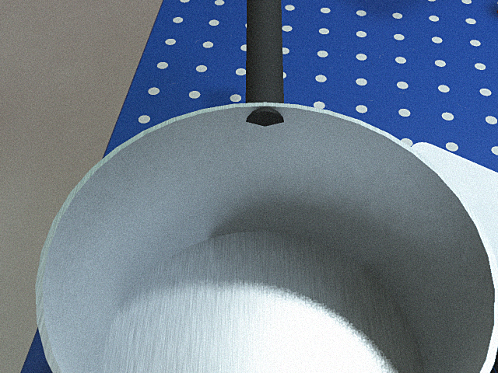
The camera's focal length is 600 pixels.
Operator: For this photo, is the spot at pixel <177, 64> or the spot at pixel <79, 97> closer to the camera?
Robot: The spot at pixel <177, 64>
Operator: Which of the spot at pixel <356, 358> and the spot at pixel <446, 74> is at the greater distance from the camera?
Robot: The spot at pixel <446, 74>
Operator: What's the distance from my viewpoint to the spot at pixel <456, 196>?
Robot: 0.288 metres
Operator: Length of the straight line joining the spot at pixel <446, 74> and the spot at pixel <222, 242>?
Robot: 0.265 metres
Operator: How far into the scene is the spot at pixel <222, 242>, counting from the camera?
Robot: 0.404 metres
